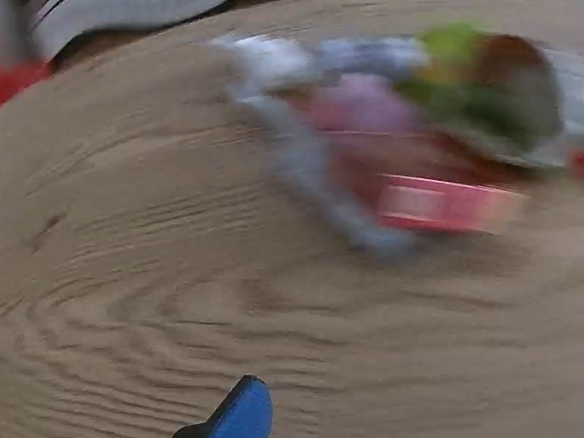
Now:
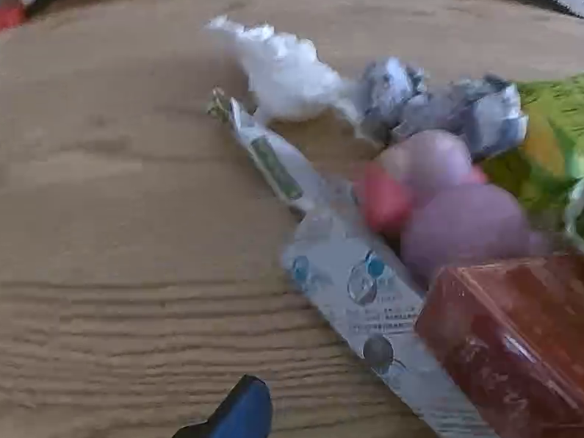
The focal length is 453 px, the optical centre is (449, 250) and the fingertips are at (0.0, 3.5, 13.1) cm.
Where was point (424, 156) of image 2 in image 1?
[352, 90]
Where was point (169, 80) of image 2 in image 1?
[192, 84]
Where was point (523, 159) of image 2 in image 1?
[429, 82]
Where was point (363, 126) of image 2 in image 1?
[326, 82]
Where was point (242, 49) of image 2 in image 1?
[241, 56]
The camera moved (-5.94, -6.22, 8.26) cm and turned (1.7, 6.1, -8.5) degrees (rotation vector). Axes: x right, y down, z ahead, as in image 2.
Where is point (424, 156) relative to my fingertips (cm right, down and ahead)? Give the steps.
Same point in image 1: (352, 90)
Lens distortion: small
Corrected for the turn = (352, 90) rotated by (-1.7, -6.1, 8.5) degrees = (326, 85)
Parallax in x = 326 - 424 = -98 px
Pixels from centre = 326 - 449 = -123 px
Depth = (focal length × move right - pixels from centre × move ahead) / parallax = (453 × (-5.94) - (-123) × 8.26) / (-98) = (-2690.82 - (-1015.98)) / (-98) = -1674.84 / (-98) = 17.1 cm
Right of the camera = (x - centre x) × depth / focal length = (424 - 449) × 17.1 / 453 = -0.9 cm
Down from the camera = (y - centre y) × depth / focal length = (156 - 250) × 17.1 / 453 = -3.5 cm
Offset = (right, down, depth) - fingertips = (-0.9, -3.5, 17.1) - (0.0, 3.5, 13.1) = (-0.9, -7.0, 4.0) cm
Would closing now pinch that exact spot? no
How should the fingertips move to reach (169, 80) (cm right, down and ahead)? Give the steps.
Same point in image 1: (192, 84)
Lens distortion: too large to triangulate
Estimated depth ≈ 22.0 cm
Right of the camera ≈ -16.8 cm
Down from the camera ≈ -10.2 cm
Offset = (right, down, depth) - fingertips = (-16.8, -10.2, 22.0) - (0.0, 3.5, 13.1) = (-16.8, -13.7, 8.9) cm
Would closing now pinch that exact spot? no
